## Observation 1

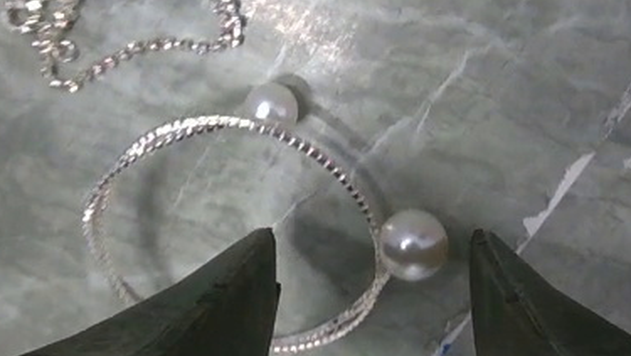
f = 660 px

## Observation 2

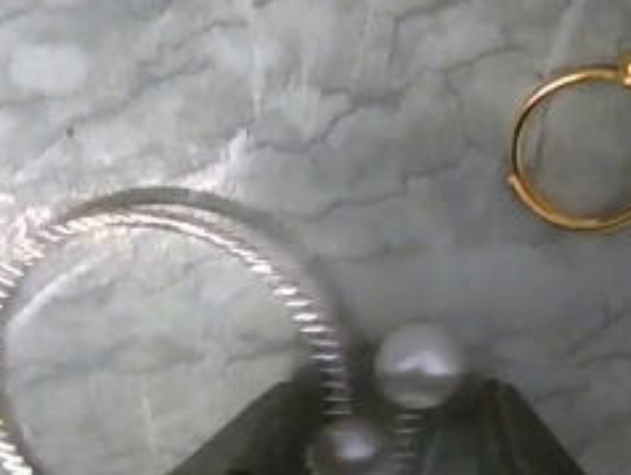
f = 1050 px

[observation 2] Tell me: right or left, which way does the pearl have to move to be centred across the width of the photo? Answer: left
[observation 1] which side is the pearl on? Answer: right
